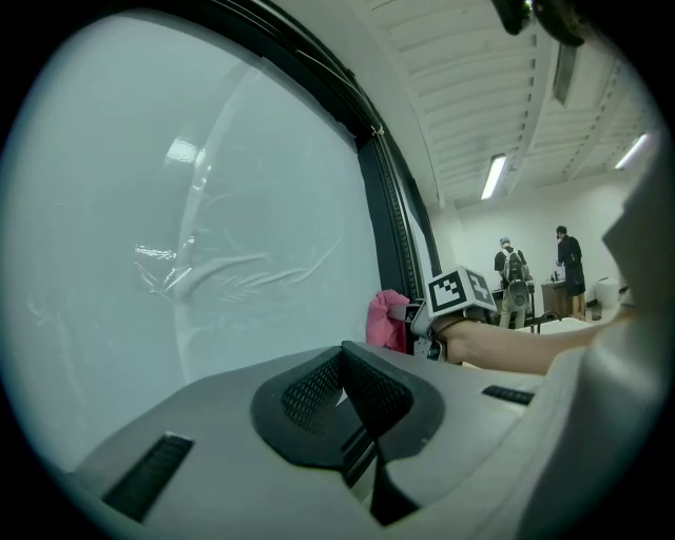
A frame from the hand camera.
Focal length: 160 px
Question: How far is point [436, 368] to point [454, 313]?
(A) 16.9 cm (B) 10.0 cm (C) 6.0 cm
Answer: A

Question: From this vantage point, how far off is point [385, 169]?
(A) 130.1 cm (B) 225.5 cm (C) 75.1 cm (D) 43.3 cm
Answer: D

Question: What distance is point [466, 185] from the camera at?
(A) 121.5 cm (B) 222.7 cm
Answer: B

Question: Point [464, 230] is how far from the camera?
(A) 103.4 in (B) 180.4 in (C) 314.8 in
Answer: A

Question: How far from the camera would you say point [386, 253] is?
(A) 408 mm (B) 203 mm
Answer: A

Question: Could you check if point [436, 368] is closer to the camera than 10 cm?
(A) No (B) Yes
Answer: B

